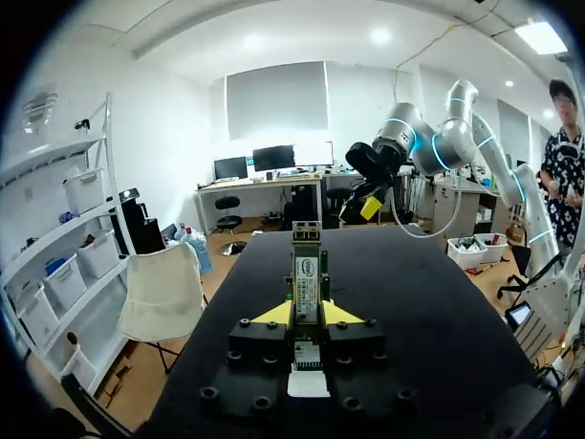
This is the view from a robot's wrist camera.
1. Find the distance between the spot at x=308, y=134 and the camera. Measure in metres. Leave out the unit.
2.87
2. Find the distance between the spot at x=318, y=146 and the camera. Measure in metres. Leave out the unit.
2.74
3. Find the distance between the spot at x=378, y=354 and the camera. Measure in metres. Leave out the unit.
0.06
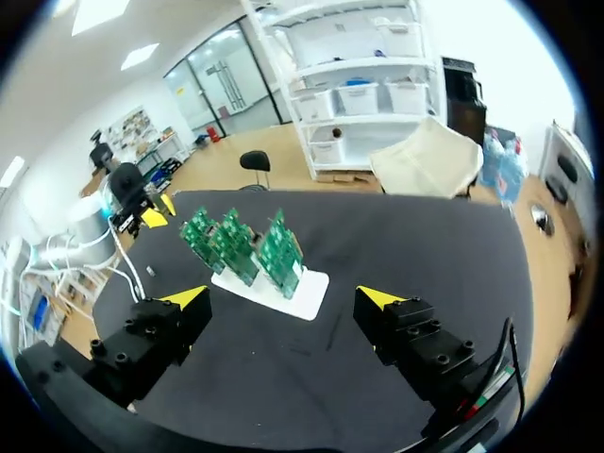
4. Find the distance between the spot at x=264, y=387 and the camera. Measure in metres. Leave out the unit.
0.21
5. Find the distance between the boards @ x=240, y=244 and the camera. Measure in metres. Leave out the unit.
0.28
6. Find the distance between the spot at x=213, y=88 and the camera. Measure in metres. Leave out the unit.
3.21
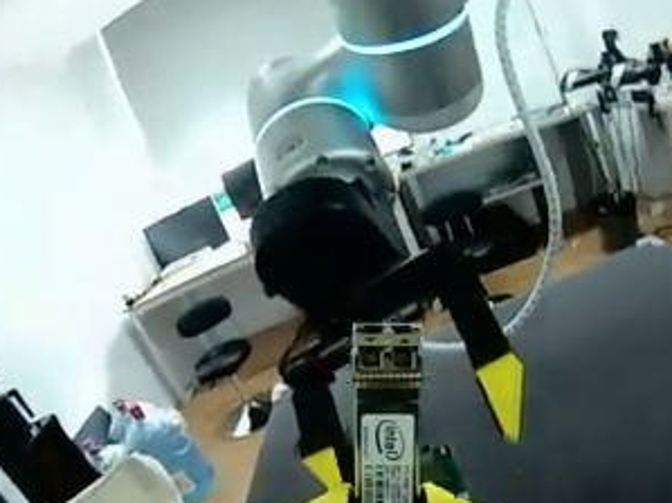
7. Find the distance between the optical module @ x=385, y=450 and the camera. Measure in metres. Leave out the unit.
0.09
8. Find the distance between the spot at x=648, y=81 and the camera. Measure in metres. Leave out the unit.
1.71
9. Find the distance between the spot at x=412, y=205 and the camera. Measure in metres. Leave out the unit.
2.54
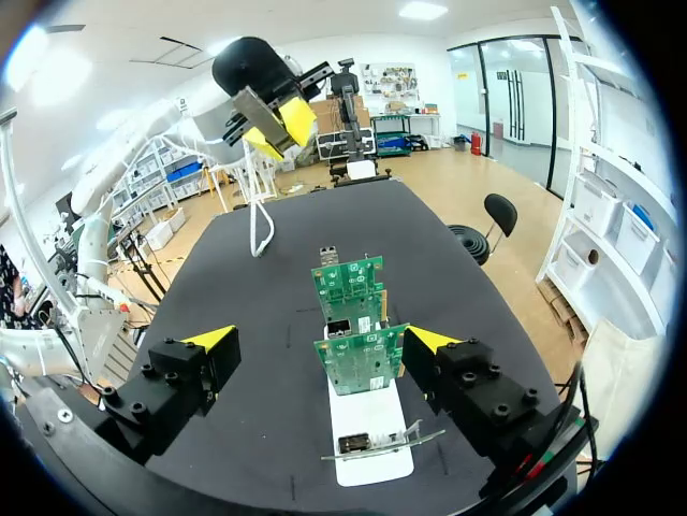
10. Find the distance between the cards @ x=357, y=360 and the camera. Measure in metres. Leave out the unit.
0.16
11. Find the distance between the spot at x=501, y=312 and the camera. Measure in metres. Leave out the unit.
0.27
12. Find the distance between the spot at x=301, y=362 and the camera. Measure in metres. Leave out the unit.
0.28
